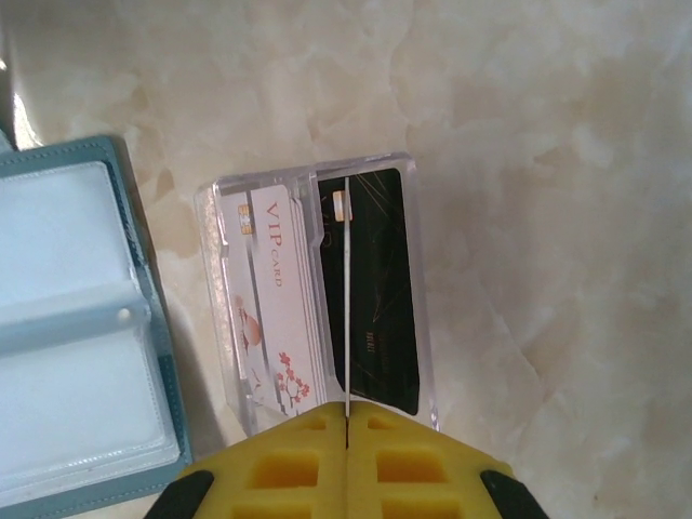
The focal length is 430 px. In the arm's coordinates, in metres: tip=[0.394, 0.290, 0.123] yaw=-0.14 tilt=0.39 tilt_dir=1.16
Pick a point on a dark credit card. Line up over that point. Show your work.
Dark credit card: pixel (383, 327)
Where the gripper would land: (328, 350)
Offset right in the image ≈ 0.019 m
Offset up in the image ≈ 0.008 m
Image right, in the arm's axes = (cos(yaw), sin(yaw)) = (cos(-0.14), sin(-0.14)) = (0.990, -0.140)
Image up, in the arm's axes = (-sin(yaw), cos(yaw)) = (0.140, 0.990)
Move = offset right × image right + offset up × image up = 0.019 × (0.990, -0.140) + 0.008 × (0.140, 0.990) = (0.020, 0.005) m
Goal = tip + move = (0.394, 0.290) + (0.020, 0.005) = (0.414, 0.295) m
Distance to move = √(0.020² + 0.005²) = 0.021 m
Already lined up (within 0.02 m)? 0.021 ≥ 0.02, so no
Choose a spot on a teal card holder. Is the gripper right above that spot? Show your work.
Teal card holder: pixel (94, 426)
Where the gripper would land: (328, 350)
Offset right in the image ≈ -0.099 m
Offset up in the image ≈ -0.041 m
Image right, in the arm's axes = (cos(yaw), sin(yaw)) = (cos(-0.14), sin(-0.14)) = (0.990, -0.140)
Image up, in the arm's axes = (-sin(yaw), cos(yaw)) = (0.140, 0.990)
Move = offset right × image right + offset up × image up = -0.099 × (0.990, -0.140) + (-0.041) × (0.140, 0.990) = (-0.104, -0.027) m
Goal = tip + move = (0.394, 0.290) + (-0.104, -0.027) = (0.290, 0.263) m
Distance to move = √((-0.104)² + (-0.027)²) = 0.107 m
Lined up (within 0.02 m)? 0.107 ≥ 0.02, so no
